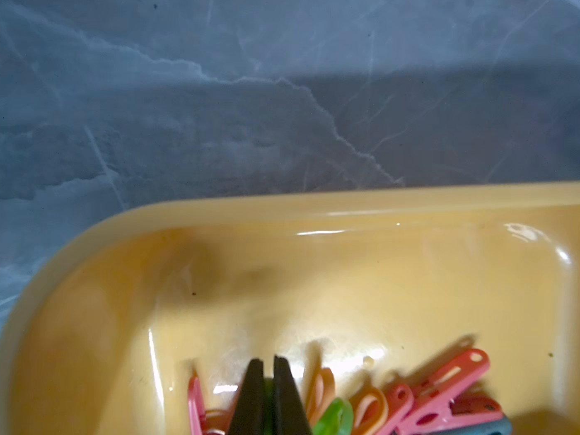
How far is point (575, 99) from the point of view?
151 mm

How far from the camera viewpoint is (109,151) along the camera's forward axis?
12.1cm

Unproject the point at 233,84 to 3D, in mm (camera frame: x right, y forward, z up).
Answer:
(-26, 126, 57)

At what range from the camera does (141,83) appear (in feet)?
0.394

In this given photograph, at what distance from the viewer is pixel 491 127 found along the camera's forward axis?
146 millimetres

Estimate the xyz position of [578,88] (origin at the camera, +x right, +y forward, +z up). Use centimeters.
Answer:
(14.7, 15.1, 6.2)

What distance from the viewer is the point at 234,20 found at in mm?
124

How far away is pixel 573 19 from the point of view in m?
0.147

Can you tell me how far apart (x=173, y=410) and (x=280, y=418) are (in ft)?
0.310

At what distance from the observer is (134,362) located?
0.406 feet

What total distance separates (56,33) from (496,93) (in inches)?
8.16

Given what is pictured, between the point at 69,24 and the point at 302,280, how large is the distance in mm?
149

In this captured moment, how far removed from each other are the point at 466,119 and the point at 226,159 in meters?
0.120

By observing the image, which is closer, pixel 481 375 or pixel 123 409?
pixel 123 409

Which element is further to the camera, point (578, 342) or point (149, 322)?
point (578, 342)

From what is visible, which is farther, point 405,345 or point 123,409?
point 405,345

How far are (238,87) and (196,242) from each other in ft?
0.228

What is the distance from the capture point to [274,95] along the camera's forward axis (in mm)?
129

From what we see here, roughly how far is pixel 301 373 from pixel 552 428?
0.142 metres

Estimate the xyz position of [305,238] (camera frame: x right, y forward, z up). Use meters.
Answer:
(0.007, 0.133, -0.009)

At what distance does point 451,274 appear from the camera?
5.72 inches
